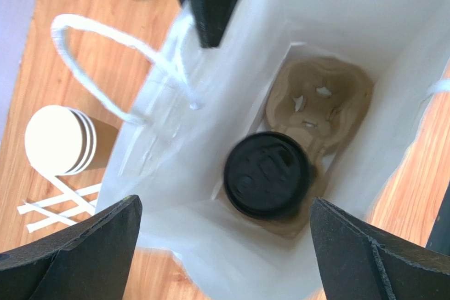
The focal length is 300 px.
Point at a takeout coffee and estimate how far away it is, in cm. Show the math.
Pixel: (267, 175)
Edge pixels: (247, 215), (286, 135)
Size in pixels = √((286 − 247)² + (215 − 135)²) = 89 px
Physical size ≈ 7.9 cm
Distance from the camera = focal length × physical size / size in pixels = 300 × 7.9 / 89 = 26.6 cm
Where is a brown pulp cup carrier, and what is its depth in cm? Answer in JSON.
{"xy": [319, 97], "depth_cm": 35.2}
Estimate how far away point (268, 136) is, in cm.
26.8
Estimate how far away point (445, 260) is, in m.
0.08
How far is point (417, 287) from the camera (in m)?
0.07
